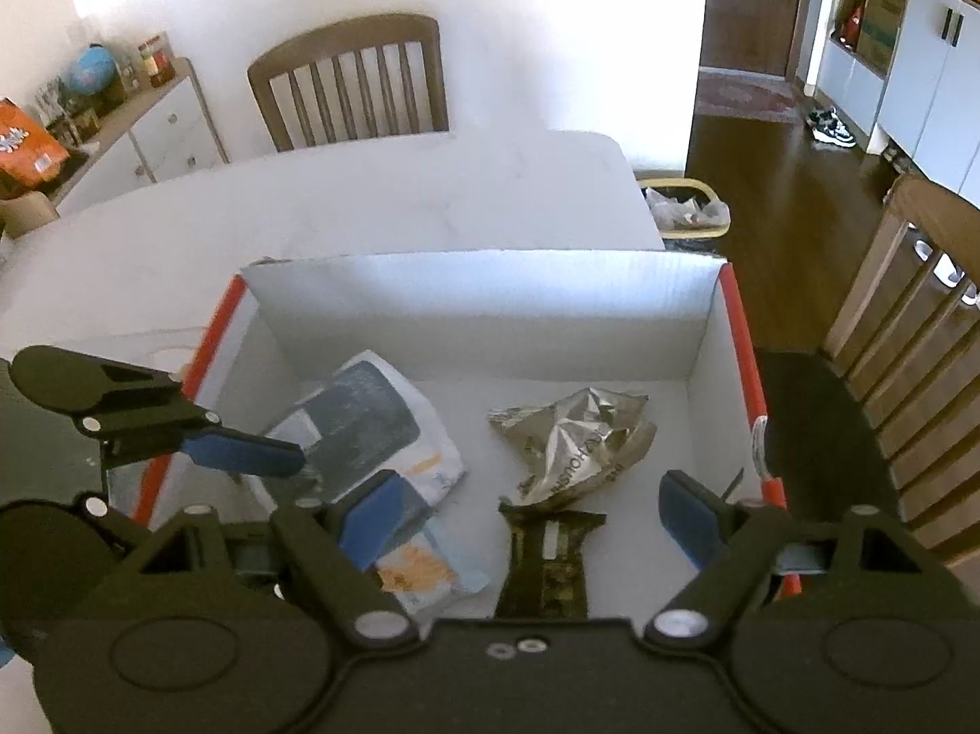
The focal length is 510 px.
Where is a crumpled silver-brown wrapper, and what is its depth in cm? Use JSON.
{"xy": [579, 440], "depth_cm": 25.7}
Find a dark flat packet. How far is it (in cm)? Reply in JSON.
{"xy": [545, 570], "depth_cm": 23.1}
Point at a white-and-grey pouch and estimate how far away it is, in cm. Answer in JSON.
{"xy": [368, 420], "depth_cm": 26.5}
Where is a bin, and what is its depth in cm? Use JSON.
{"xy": [688, 209], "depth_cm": 118.9}
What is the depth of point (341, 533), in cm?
9.7
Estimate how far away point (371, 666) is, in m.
0.05
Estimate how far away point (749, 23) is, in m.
2.17
